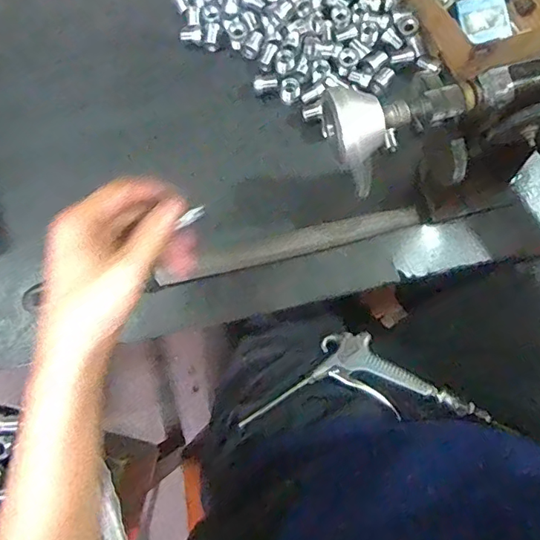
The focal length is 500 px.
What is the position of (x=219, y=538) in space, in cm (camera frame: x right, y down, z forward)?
(-5.0, 26.3, 53.2)

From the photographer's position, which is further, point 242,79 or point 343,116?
point 242,79

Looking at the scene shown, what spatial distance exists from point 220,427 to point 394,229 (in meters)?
0.305

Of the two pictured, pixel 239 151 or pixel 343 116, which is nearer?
pixel 343 116

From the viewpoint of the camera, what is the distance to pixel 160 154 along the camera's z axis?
474mm

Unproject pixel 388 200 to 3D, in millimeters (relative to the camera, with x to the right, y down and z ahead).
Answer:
(113, -68, 469)

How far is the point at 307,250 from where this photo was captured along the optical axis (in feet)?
1.513

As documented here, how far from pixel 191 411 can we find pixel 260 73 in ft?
2.349

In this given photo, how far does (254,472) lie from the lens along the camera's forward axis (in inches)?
22.14

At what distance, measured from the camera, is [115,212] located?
310 millimetres

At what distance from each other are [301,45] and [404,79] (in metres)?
0.111

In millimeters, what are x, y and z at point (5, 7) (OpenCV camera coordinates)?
(-305, -304, 537)

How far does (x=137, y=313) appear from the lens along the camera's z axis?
1.532ft

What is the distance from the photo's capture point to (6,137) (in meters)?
0.482

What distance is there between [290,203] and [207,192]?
0.080 metres

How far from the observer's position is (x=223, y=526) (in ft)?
1.768

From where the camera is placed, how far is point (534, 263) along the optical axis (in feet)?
1.654

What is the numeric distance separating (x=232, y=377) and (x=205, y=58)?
0.350 metres

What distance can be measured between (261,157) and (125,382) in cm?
64.7

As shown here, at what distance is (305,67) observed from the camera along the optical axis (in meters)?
0.487
